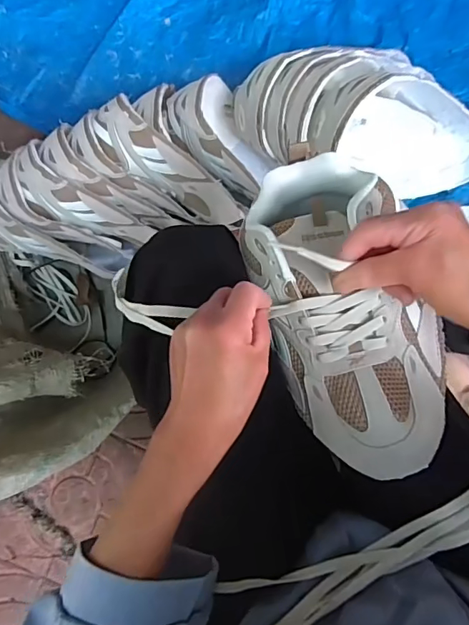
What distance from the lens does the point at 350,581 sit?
363 millimetres

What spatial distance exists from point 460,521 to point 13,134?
83.7 centimetres

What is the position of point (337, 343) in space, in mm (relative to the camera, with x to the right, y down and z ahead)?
(76, 22, 356)

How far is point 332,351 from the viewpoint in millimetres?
355

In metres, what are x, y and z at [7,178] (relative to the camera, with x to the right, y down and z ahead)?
(-0.313, -0.185, 0.629)

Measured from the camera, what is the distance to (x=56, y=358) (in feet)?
2.03

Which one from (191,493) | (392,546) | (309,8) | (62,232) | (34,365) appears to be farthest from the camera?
(309,8)

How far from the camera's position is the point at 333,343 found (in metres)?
0.36

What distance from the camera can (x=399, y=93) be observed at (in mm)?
615

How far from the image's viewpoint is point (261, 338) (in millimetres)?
325

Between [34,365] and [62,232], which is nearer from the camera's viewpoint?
[34,365]

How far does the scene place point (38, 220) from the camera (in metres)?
0.64

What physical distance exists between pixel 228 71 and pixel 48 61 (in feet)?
1.01

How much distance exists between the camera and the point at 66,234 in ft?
2.18

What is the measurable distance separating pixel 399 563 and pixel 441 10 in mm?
761

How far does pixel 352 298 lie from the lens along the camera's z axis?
356 millimetres

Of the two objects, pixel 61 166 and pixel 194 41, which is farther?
pixel 194 41

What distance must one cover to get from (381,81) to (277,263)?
340 millimetres

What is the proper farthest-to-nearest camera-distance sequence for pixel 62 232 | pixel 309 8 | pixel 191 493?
pixel 309 8 > pixel 62 232 > pixel 191 493

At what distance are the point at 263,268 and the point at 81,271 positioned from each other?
46.4 cm

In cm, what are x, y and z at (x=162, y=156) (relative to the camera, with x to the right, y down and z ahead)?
(-9.5, -20.5, 60.9)

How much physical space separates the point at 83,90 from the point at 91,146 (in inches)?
8.29
